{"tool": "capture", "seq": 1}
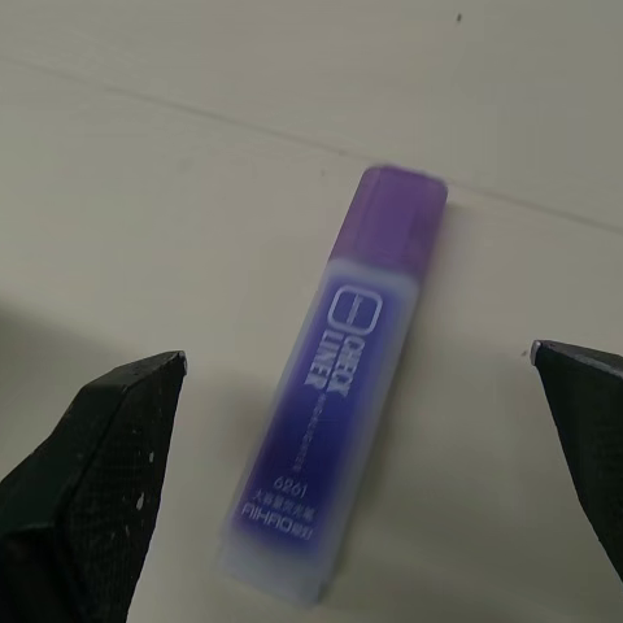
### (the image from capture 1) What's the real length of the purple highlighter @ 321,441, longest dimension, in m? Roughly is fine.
0.12

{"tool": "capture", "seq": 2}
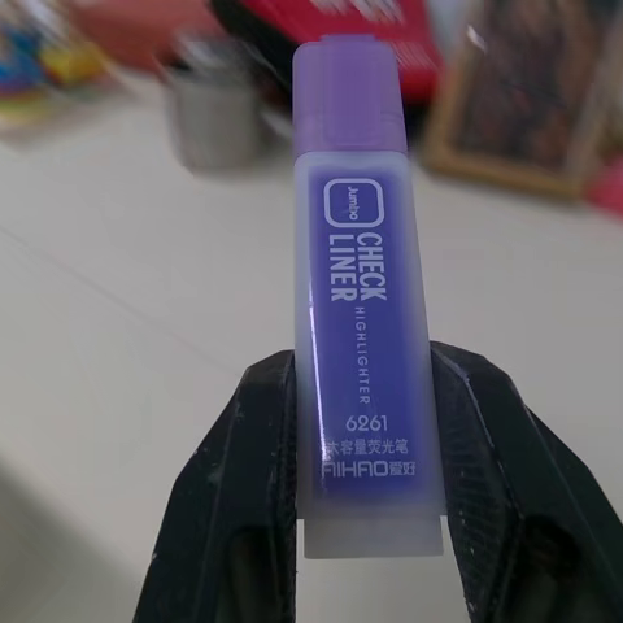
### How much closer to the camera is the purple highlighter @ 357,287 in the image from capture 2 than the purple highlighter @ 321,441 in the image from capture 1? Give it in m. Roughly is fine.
0.02

